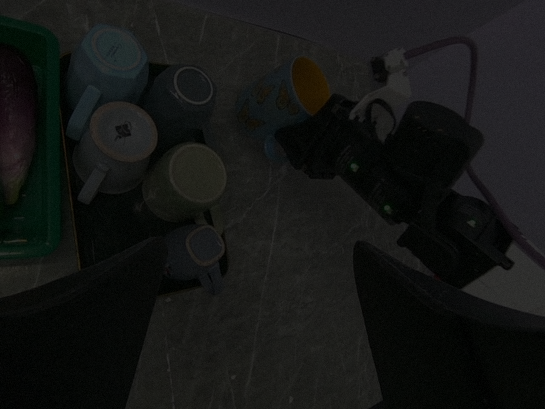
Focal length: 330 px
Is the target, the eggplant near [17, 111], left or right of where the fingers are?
Left
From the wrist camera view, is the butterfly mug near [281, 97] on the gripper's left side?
No
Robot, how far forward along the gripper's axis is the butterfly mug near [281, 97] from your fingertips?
Approximately 29.2 centimeters
